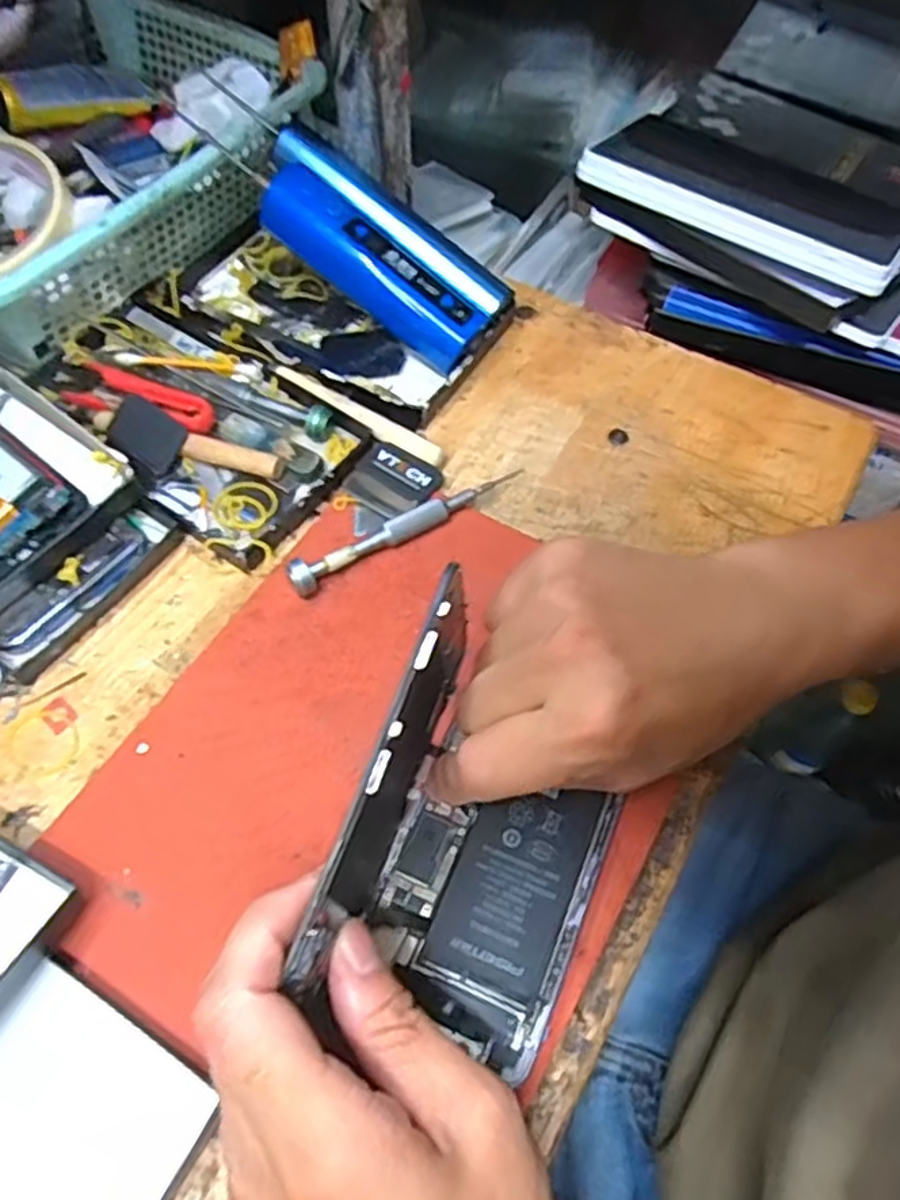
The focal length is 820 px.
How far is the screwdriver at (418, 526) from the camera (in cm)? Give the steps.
Edges: (296, 590), (519, 469)
Physical span parallel to the image plane ≈ 12.0 cm
Span in pixels = √((519 - 296)² + (590 - 469)²) = 254 px
Distance from the camera = focal length × physical span / span in pixels = 820 × 12.0 / 254 = 38.7 cm
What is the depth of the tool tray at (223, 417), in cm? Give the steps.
Edges: (92, 323), (316, 513)
Physical span parallel to the image plane ≈ 15.2 cm
Span in pixels = √((316 - 92)² + (513 - 323)²) = 294 px
Distance from the camera = focal length × physical span / span in pixels = 820 × 15.2 / 294 = 42.4 cm
